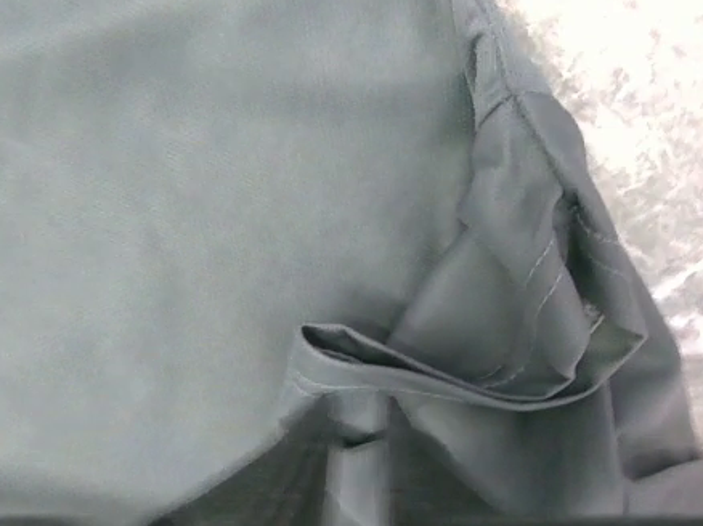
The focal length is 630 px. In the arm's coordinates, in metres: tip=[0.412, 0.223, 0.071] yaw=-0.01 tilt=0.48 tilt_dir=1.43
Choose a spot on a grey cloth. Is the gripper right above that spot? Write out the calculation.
Grey cloth: pixel (178, 193)
Where the gripper would land: (351, 337)
Gap right in the picture ≈ -0.048 m
Gap up in the picture ≈ 0.041 m
Picture right, in the arm's axes = (cos(yaw), sin(yaw)) = (cos(-0.01), sin(-0.01)) = (1.000, -0.010)
Picture up, in the arm's axes = (-sin(yaw), cos(yaw)) = (0.010, 1.000)
Move = gap right × picture right + gap up × picture up = -0.048 × (1.000, -0.010) + 0.041 × (0.010, 1.000) = (-0.048, 0.041) m
Goal = tip + move = (0.412, 0.223) + (-0.048, 0.041) = (0.364, 0.264) m
Distance to move = √((-0.048)² + 0.041²) = 0.063 m
Lined up (within 0.02 m)? 0.063 ≥ 0.02, so no
